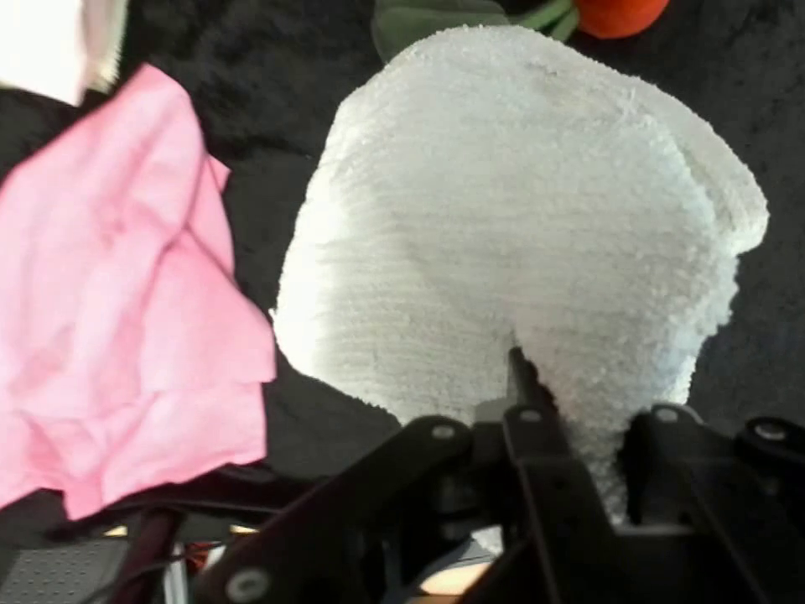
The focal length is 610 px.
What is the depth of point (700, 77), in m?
0.430
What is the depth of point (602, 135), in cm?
14.6
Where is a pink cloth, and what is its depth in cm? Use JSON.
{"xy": [105, 311], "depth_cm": 35.3}
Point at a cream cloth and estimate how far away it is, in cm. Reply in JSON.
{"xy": [4, 40], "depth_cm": 30.3}
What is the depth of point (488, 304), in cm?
15.2
